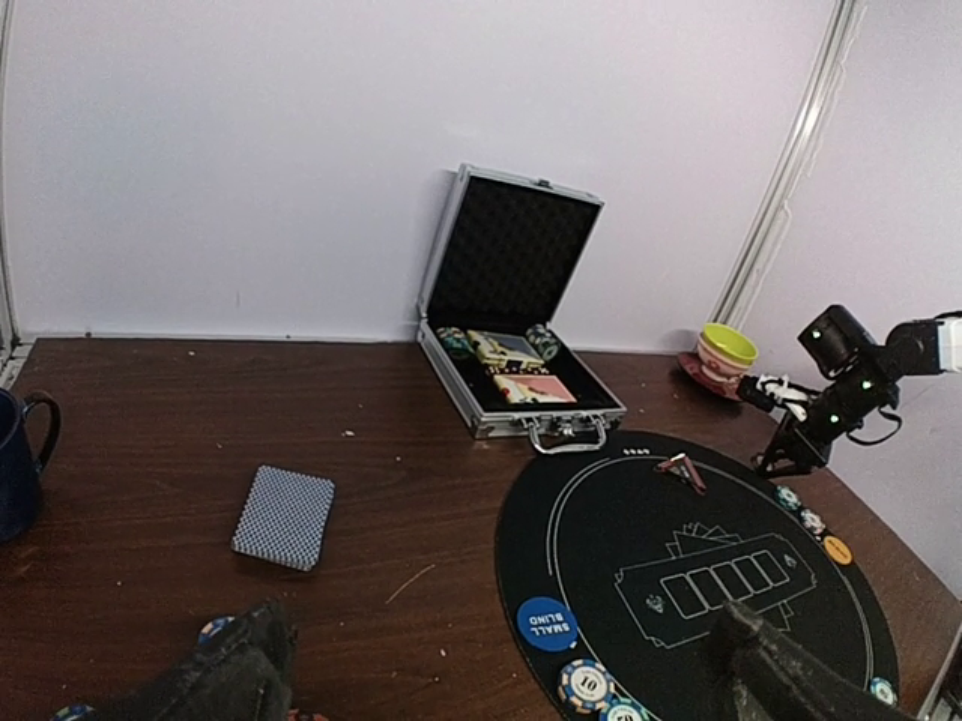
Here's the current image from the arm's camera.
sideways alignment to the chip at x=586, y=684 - right 2.4 inches
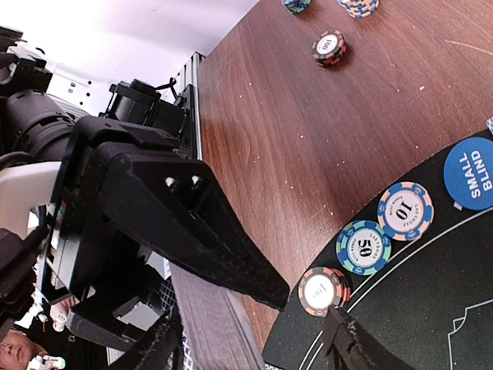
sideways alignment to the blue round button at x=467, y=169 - right 5.6 inches
